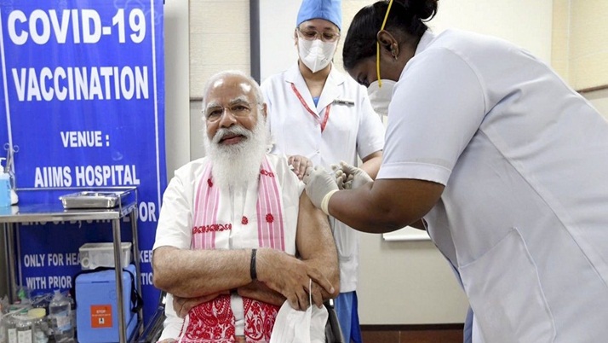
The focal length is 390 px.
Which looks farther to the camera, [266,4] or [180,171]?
[266,4]

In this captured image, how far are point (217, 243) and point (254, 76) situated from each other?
140 centimetres

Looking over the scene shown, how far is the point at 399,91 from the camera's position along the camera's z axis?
831mm

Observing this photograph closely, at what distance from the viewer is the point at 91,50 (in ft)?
7.84

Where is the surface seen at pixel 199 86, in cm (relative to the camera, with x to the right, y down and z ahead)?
(-70, -57, 265)

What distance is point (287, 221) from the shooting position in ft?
5.26

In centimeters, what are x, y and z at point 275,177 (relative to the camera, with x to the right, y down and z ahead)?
(-12, 2, 169)

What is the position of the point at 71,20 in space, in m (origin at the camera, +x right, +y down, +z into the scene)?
(-1.40, -0.91, 2.37)

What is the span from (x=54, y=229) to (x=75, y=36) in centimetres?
120

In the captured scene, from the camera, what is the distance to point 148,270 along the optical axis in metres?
2.51

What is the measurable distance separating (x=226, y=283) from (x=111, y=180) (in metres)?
1.42

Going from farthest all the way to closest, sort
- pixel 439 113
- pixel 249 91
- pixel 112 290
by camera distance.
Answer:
1. pixel 112 290
2. pixel 249 91
3. pixel 439 113

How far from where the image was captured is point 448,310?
287 centimetres

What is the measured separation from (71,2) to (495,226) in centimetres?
262

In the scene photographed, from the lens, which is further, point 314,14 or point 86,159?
point 86,159

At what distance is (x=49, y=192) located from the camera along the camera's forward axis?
2.41 meters

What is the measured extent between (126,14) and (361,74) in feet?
6.35

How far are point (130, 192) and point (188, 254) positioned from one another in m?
1.18

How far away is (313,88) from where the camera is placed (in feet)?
6.47

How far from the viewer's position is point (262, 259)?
4.63ft

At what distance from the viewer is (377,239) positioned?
2756 mm

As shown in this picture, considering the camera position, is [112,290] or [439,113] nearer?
[439,113]

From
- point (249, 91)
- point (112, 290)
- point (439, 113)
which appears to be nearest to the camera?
point (439, 113)
